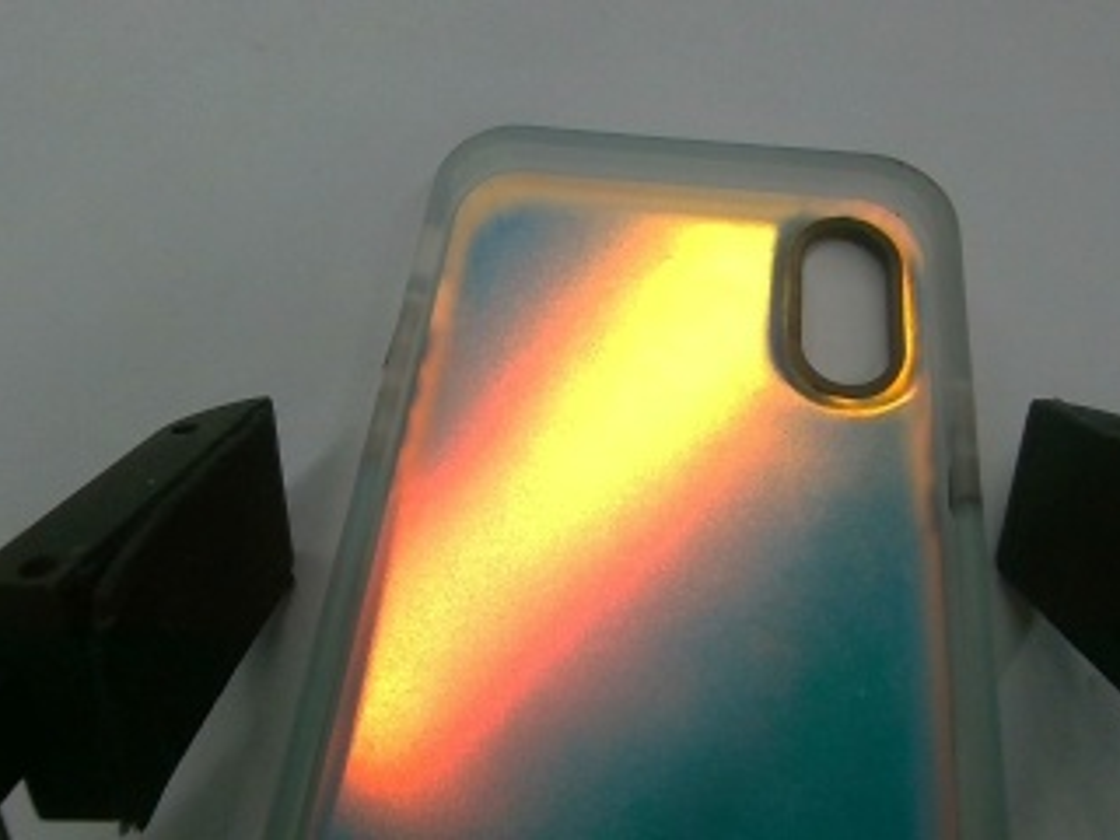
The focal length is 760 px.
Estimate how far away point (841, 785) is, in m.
0.087
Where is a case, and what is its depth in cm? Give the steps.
Position in the image: (652, 642)
Endpoints: (357, 482), (973, 486)
Span in pixels = √((973 - 357)² + (486 - 482)²) = 616 px
Physical span ≈ 8.2 cm
Distance from the camera = focal length · physical span / span in pixels = 760 · 8.2 / 616 = 10.1 cm
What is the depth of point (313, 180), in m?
0.123
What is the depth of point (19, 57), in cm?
13.5
